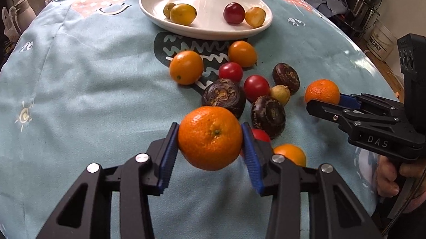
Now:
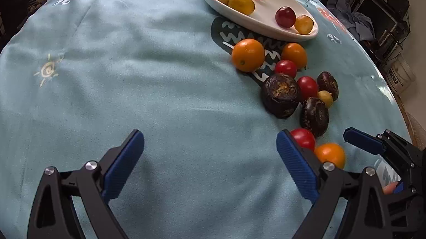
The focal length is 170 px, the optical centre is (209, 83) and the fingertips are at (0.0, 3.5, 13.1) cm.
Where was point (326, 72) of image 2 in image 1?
[281, 64]
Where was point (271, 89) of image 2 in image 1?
[209, 99]
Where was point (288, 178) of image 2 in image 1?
[241, 186]
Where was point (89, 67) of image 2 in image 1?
[53, 108]
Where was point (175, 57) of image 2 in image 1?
[119, 85]
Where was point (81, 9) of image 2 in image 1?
[42, 52]
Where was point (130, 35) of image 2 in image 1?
[82, 71]
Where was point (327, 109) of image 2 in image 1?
[281, 107]
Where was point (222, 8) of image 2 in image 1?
[161, 23]
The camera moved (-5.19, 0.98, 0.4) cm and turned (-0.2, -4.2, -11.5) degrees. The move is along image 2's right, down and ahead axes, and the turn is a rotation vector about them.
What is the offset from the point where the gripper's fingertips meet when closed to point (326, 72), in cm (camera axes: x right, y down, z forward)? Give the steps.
In image 1: (281, 64)
Lens distortion: too large to triangulate
Estimated depth ≈ 19.9 cm
Right of the camera ≈ 16.5 cm
Down from the camera ≈ -1.4 cm
From the fingertips = (right, down, depth) - fingertips = (16.5, -1.4, 19.9) - (0.0, 3.5, 13.1) = (16.5, -4.9, 6.8) cm
Between the fingers? no
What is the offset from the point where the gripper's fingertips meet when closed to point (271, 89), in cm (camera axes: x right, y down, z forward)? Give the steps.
In image 1: (209, 99)
Lens distortion: small
Without the rotation = (209, 99) rotated by (0.2, 4.2, 11.5) degrees = (218, 99)
Disparity in x = 218 - 271 = -53 px
Pixels from centre = 218 - 209 = 9 px
Depth = (focal length * move right - pixels from centre * move ahead) / disparity = (170 * (-5.19) - 9 * 0.4) / (-53) = (-882.3 - 3.6) / (-53) = -885.9 / (-53) = 16.7 cm
Right of the camera ≈ 6.4 cm
Down from the camera ≈ 0.7 cm
From the fingertips = (right, down, depth) - fingertips = (6.4, 0.7, 16.7) - (0.0, 3.5, 13.1) = (6.4, -2.8, 3.6) cm
Between the fingers? no
